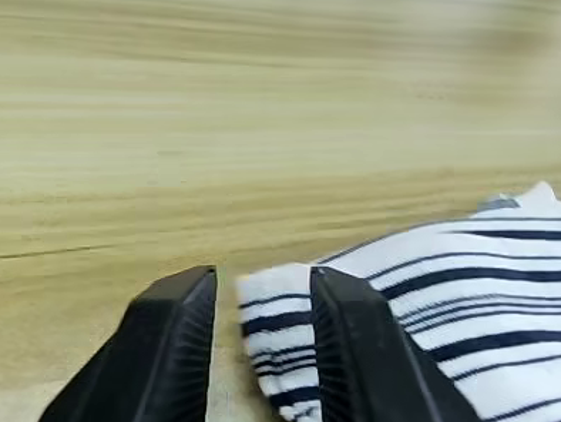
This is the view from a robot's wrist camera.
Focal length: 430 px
**Question:** Does the surface at (429, 291) lie farther from the camera than the surface at (16, 19)? Return a boolean.
**Answer:** False

**Question:** What distance is the surface at (185, 263) from the camera at?
**Answer:** About 4.7 in.

**Question:** Using depth, how far is the surface at (217, 392) from the surface at (456, 361)?
**Answer:** About 2.3 in.

**Question:** I need to know which of the surface at (456, 361) and the surface at (269, 197) is farther from the camera.
**Answer:** The surface at (269, 197).

**Question:** Looking at this photo, what's the depth of the surface at (36, 305)?
**Answer:** About 4.0 in.

**Question:** How much is the distance from the surface at (16, 19) to the surface at (269, 197)?
**Answer:** About 6.0 in.

**Question:** Find the real distance, not the image one, between the surface at (185, 263) and the surface at (36, 305).
**Answer:** About 1.5 in.

**Question:** How far off is the surface at (217, 392) from whoever took this picture?
**Answer:** About 3.7 in.

